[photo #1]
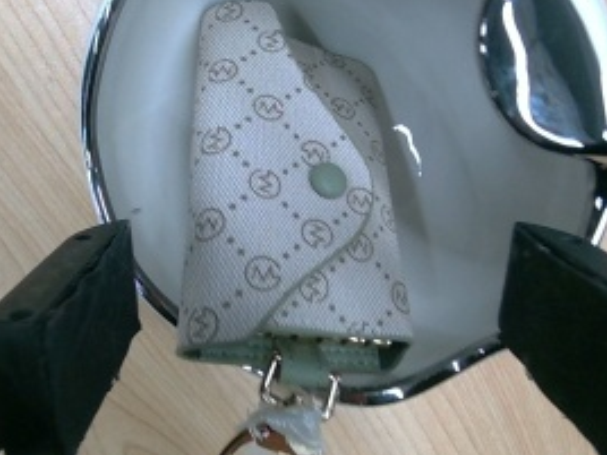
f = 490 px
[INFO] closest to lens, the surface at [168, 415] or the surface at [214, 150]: surface at [214, 150]
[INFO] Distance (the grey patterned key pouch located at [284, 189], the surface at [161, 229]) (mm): 37
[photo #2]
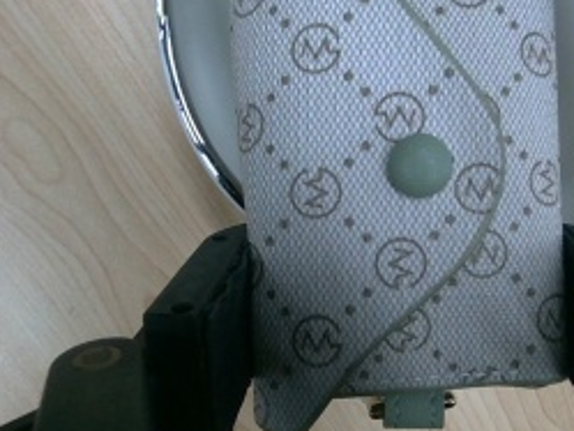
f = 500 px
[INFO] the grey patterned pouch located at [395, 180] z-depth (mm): 81
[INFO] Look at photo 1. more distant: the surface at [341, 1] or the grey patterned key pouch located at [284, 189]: surface at [341, 1]
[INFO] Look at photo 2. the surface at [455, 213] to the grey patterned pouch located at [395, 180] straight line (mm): 11
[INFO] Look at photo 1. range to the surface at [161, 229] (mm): 135
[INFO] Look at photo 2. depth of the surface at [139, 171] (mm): 194
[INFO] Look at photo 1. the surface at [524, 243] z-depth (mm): 90
